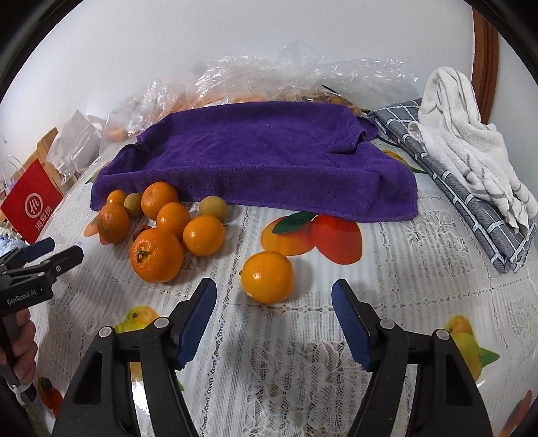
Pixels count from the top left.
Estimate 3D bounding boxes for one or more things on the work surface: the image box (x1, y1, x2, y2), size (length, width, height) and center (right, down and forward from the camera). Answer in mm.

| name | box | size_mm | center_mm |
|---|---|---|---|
| orange fruit | [240, 251, 294, 304] | [31, 27, 25] | [0, 41, 128] |
| orange fruit | [130, 228, 184, 283] | [38, 30, 38] | [-80, 32, 136] |
| orange fruit | [183, 215, 225, 256] | [31, 24, 26] | [-48, 17, 154] |

